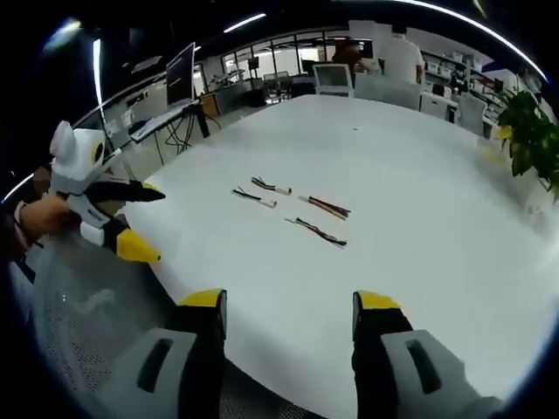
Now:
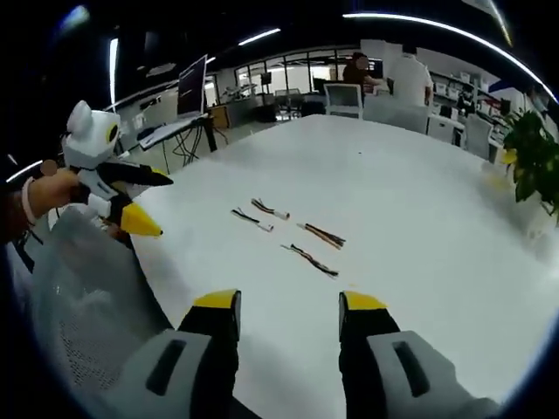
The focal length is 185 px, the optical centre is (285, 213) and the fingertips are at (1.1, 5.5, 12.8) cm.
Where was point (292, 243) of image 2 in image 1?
[297, 216]
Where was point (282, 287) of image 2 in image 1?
[290, 261]
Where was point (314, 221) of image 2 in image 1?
[316, 195]
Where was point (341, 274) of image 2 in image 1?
[349, 243]
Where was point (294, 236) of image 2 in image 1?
[299, 210]
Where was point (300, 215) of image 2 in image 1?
[302, 189]
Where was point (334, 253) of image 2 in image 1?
[339, 224]
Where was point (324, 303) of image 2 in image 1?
[332, 274]
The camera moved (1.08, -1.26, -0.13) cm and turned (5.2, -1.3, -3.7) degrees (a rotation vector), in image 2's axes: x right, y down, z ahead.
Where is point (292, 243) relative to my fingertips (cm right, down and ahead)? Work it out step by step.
Match in image 1: (297, 216)
Lens distortion: small
With the camera's turn undone = (297, 216) rotated by (-5.2, 1.3, 3.7) degrees = (301, 234)
Disparity in x = 301 - 292 = 9 px, too small to triangulate
Depth by eye: about 27.0 cm
Right of the camera = (x - centre x) * depth / focal length = (292 - 285) * 27.0 / 185 = 1.0 cm
Down from the camera = (y - centre y) * depth / focal length = (243 - 213) * 27.0 / 185 = 4.4 cm
From the fingertips = (right, down, depth) - fingertips = (1.0, 4.4, 27.0) - (1.1, 5.5, 12.8) = (-0.1, -1.1, 14.2) cm
Between the fingers? no
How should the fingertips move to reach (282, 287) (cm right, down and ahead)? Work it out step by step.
Match in image 1: (290, 261)
Lens distortion: small
With the camera's turn undone = (290, 261) rotated by (-5.2, 1.3, 3.7) degrees = (291, 280)
Disparity in x = 291 - 282 = 9 px, too small to triangulate
Depth by eye: about 21.3 cm
Right of the camera: about -0.4 cm
Down from the camera: about 9.0 cm
From the fingertips = (right, down, depth) - fingertips = (-0.4, 9.0, 21.3) - (1.1, 5.5, 12.8) = (-1.5, 3.5, 8.5) cm
Between the fingers? no
